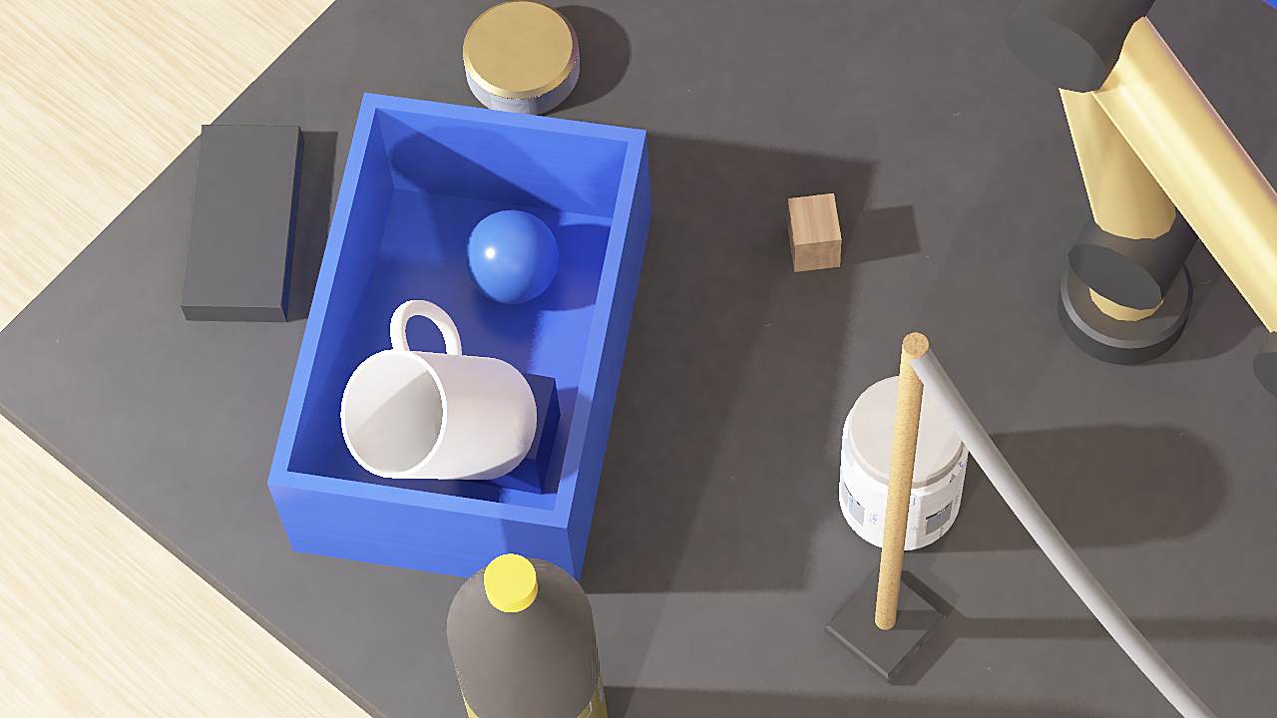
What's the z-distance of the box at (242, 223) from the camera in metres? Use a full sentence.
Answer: The box at (242, 223) lies at roughly 2.13 m from the camera.
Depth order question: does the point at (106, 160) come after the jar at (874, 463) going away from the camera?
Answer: Yes.
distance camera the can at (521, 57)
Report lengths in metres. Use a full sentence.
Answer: The estimated depth of the can at (521, 57) from the camera is 2.17 m.
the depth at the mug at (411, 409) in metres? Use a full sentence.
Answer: From the viewpoint of this photo, the mug at (411, 409) is 1.98 m away.
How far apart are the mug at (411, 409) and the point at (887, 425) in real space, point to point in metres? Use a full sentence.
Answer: The Euclidean distance from the mug at (411, 409) to the point at (887, 425) measures 0.32 m.
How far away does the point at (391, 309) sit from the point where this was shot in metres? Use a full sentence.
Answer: Measured from the camera, the point at (391, 309) is 2.12 m away.
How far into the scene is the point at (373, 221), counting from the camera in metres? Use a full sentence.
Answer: The camera sees the point at (373, 221) at a depth of 2.10 m.
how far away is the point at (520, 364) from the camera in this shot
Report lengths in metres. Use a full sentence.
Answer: From where the picture was taken, the point at (520, 364) is about 2.09 m away.
